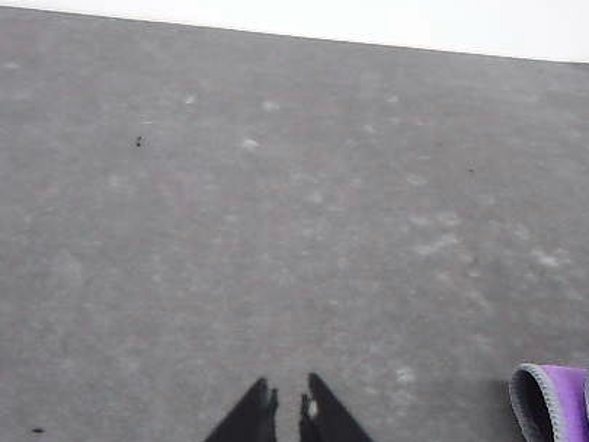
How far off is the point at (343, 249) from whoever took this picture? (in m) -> 0.381
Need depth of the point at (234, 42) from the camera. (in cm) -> 68.9
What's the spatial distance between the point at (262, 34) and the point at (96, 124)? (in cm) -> 29.9
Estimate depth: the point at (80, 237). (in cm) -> 35.9
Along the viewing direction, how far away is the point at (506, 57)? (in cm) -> 76.0
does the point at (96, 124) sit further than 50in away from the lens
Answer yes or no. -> No
